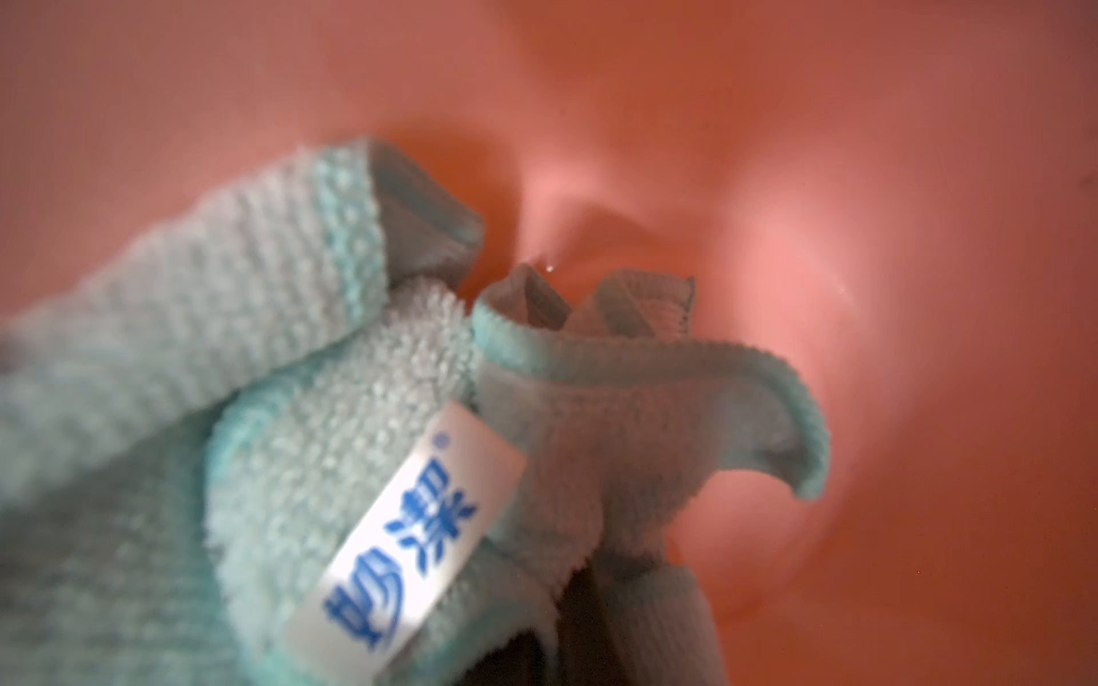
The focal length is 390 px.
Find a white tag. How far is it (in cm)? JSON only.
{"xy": [406, 551], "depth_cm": 5.9}
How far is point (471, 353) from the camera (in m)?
0.069
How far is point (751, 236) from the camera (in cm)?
10.6
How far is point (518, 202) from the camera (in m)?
0.094
